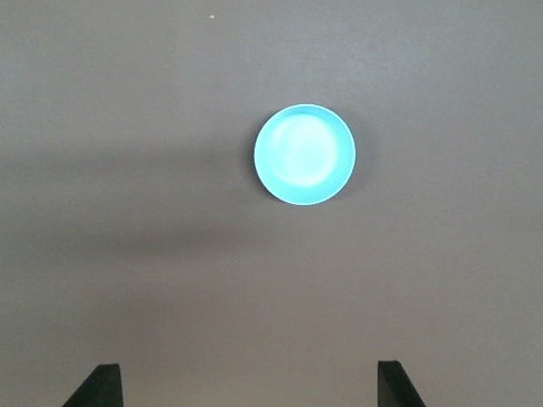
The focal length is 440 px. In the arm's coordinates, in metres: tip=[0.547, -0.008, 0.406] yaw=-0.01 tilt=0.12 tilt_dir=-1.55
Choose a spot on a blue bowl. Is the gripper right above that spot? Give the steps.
Blue bowl: pixel (304, 153)
Going straight down, the gripper lands at: (265, 187)
Offset right in the picture ≈ 0.051 m
Offset up in the picture ≈ 0.038 m
Picture right, in the arm's axes = (cos(yaw), sin(yaw)) = (cos(-0.01), sin(-0.01)) = (1.000, -0.010)
Picture up, in the arm's axes = (-sin(yaw), cos(yaw)) = (0.010, 1.000)
Move = offset right · picture right + offset up · picture up = 0.051 · (1.000, -0.010) + 0.038 · (0.010, 1.000) = (0.051, 0.037) m
New position = tip + move = (0.547, -0.008) + (0.051, 0.037) = (0.598, 0.029) m
Length of the move = √(0.051² + 0.037²) = 0.063 m
Lined up (within 0.02 m)? 0.063 ≥ 0.02, so no
